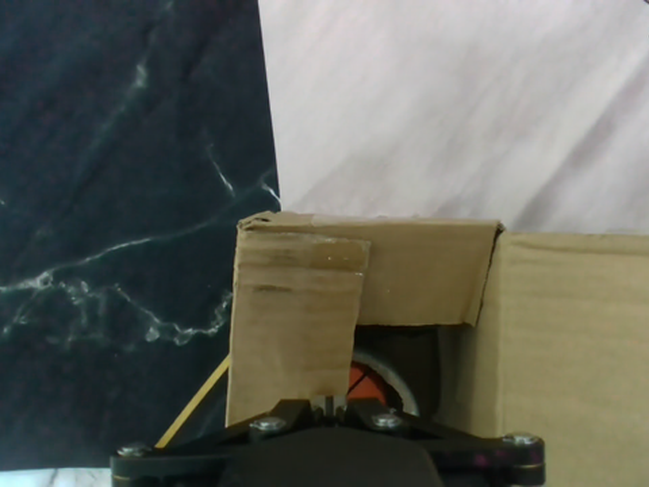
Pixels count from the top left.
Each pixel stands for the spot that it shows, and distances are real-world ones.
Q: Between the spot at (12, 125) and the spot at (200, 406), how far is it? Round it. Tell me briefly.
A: Straight line: 8 inches.
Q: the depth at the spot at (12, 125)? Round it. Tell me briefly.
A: 15 inches or so.
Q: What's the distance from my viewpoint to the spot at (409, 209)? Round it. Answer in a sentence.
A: That's 15 inches.
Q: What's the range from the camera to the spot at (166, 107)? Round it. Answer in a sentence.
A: Its depth is about 15 inches.
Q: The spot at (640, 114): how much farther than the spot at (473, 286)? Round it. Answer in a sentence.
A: My estimate is 6 inches.
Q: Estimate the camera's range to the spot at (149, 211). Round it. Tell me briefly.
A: About 15 inches from the camera.
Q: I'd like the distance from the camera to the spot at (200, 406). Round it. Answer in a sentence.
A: It's roughly 15 inches from the lens.
